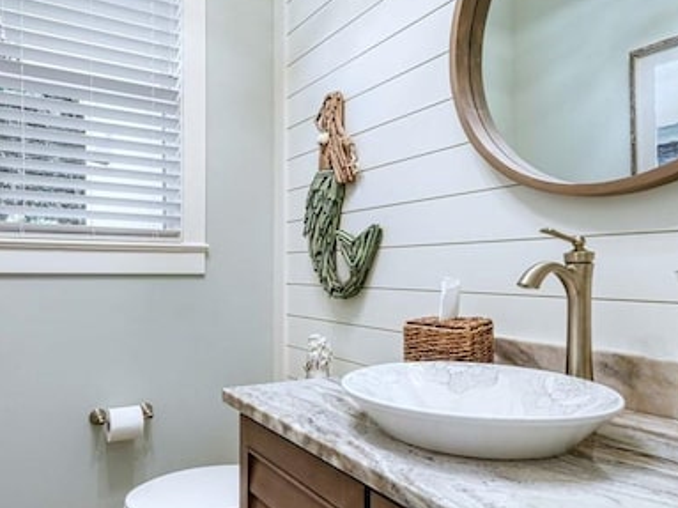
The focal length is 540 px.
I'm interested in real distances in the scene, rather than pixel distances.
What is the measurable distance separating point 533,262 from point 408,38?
0.74 meters

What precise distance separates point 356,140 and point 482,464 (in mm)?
1202

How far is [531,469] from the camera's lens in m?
0.77

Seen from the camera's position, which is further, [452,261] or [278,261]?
[278,261]

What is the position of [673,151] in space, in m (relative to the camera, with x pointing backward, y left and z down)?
(-1.02, -0.57, -0.18)

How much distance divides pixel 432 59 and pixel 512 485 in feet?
3.64

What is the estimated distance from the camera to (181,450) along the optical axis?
2017mm

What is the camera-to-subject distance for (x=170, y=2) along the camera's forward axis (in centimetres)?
203

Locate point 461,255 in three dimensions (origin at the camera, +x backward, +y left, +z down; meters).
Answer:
(-1.41, -0.30, 0.01)

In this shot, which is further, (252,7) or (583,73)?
(252,7)

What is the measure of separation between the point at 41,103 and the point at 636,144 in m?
1.74

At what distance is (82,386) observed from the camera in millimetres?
1815

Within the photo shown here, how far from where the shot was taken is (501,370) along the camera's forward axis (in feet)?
3.58

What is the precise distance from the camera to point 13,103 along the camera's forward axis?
173 cm

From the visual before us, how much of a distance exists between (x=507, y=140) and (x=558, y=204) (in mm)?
199

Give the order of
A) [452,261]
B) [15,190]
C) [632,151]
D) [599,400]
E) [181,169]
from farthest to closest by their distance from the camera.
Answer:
[181,169]
[15,190]
[452,261]
[632,151]
[599,400]

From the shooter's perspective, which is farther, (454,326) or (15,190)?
(15,190)

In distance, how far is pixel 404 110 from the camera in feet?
5.17

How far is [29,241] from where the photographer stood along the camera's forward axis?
5.62ft

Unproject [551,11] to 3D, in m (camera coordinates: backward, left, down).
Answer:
(-1.26, -0.46, -0.53)

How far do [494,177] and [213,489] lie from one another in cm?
118

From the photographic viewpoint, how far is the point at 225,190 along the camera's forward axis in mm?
2135

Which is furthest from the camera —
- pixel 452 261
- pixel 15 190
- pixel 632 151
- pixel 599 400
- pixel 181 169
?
pixel 181 169
